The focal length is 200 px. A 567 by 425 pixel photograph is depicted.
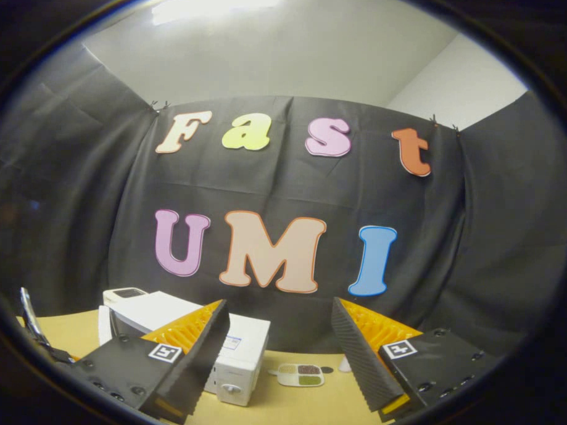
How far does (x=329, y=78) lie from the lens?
53.88 inches

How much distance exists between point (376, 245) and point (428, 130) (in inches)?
26.42

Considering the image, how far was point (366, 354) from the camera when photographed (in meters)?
0.067

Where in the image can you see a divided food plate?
(301, 374)

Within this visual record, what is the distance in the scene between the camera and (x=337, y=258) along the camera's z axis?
25.73 inches

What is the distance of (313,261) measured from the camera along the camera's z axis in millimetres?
658

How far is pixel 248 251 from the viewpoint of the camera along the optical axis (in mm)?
684

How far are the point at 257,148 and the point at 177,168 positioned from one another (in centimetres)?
37.8

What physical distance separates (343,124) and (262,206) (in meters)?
0.526

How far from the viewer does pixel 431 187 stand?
62.5 centimetres

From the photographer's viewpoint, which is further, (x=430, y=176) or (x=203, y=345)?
(x=430, y=176)

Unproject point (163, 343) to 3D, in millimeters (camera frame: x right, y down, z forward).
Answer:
(-63, 79, 67)

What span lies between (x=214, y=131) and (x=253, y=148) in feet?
0.794

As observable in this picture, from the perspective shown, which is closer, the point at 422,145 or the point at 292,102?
the point at 422,145

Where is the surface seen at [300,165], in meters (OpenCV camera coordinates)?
(0.066, -0.202, 0.729)

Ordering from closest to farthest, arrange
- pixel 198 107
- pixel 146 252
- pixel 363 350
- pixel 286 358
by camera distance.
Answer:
pixel 363 350 < pixel 286 358 < pixel 146 252 < pixel 198 107

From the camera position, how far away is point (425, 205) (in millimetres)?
628

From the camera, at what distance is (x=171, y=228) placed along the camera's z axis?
2.383ft
